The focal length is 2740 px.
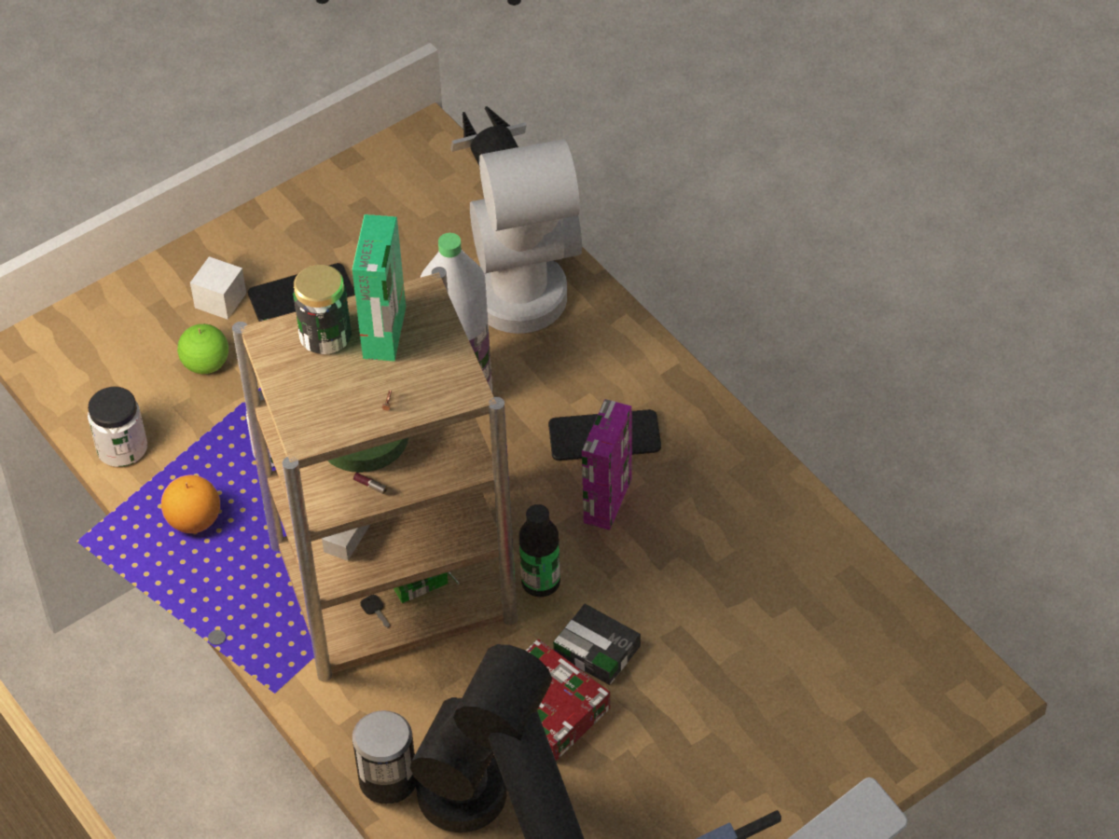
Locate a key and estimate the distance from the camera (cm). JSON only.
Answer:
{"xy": [374, 608], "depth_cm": 359.3}

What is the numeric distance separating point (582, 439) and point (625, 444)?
0.484ft

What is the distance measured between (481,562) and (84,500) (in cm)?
92.7

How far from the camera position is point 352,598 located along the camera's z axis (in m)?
3.444

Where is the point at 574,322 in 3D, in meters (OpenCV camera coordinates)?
(0.022, -0.140, 3.920)

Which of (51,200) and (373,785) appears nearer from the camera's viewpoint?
(373,785)

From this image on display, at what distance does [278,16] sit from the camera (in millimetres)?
5391

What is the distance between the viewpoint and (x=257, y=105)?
5236 mm

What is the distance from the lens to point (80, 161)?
5.154 meters

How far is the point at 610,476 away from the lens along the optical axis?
3.600m

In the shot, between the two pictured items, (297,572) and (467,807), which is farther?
(297,572)

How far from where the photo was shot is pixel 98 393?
372.7cm

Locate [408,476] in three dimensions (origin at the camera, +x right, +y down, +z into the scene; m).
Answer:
(-0.185, 0.070, 3.364)

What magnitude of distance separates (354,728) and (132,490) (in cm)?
57.4

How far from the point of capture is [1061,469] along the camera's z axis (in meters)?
4.648

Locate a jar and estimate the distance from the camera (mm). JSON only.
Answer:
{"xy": [322, 309], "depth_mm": 3234}

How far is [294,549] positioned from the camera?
347.9 cm

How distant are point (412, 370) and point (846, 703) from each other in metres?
0.725

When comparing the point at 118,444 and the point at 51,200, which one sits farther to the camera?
the point at 51,200
